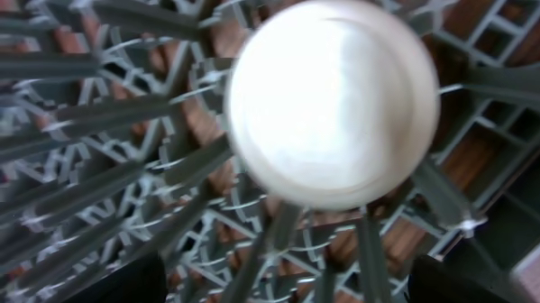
Q1. Left or right of the claw is the white cup?
A1. right

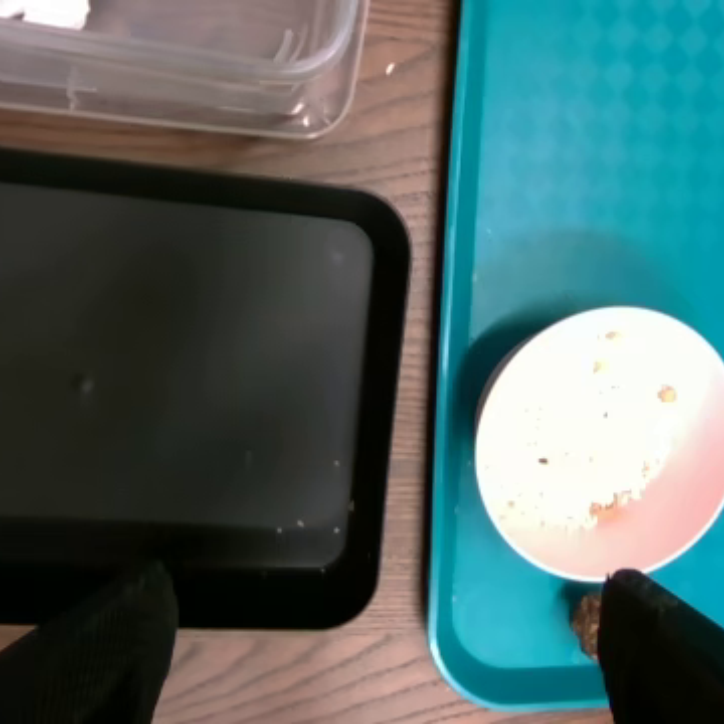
Q2. Left or right of the claw is the black tray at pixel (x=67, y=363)?
A2. left

